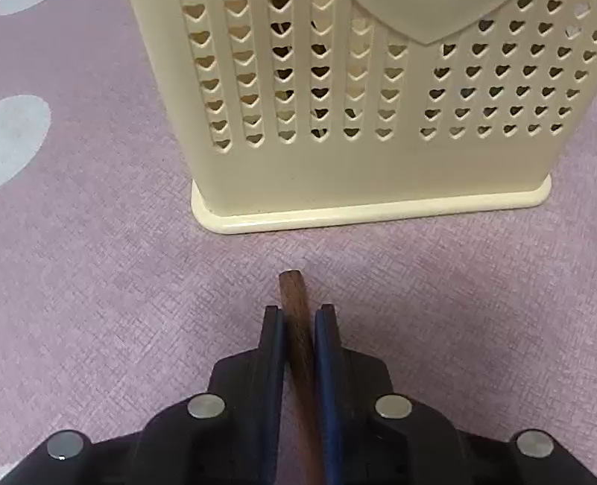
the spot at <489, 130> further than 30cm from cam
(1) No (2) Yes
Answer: 1
